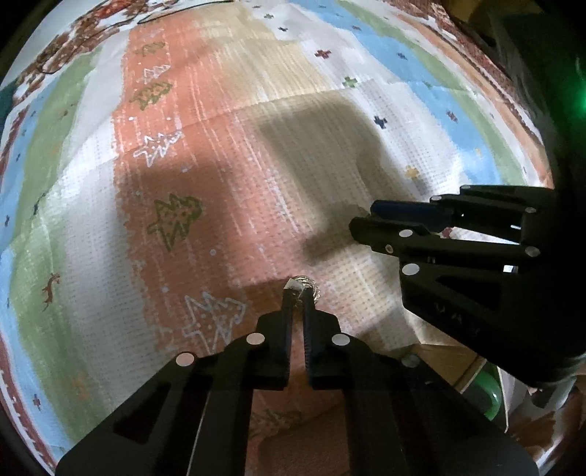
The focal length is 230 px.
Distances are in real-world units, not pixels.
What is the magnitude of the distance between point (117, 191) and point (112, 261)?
0.176 ft

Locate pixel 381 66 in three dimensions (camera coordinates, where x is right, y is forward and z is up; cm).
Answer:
(10.5, 20.3, 22.1)

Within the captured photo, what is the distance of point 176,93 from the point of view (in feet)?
0.501

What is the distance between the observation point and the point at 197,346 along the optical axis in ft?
0.370

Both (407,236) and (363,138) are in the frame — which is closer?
(407,236)

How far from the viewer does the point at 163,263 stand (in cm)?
12.3

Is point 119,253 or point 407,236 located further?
point 119,253

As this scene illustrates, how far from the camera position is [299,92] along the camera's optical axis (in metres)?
0.172

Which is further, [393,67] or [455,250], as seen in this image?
[393,67]

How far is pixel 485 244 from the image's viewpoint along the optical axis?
0.067 m

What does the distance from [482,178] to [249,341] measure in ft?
0.937

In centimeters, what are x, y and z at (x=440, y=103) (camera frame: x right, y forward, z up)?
(19.0, 21.1, 18.4)

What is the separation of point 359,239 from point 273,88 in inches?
6.04

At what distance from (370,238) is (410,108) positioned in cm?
17.5

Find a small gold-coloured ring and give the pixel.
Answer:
(315, 289)

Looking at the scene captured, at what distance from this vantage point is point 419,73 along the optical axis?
0.222m

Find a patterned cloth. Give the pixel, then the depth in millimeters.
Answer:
[227,154], 147 millimeters

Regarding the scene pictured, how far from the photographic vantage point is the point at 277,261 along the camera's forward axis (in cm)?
13.5

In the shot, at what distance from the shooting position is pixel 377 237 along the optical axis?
4.66 inches
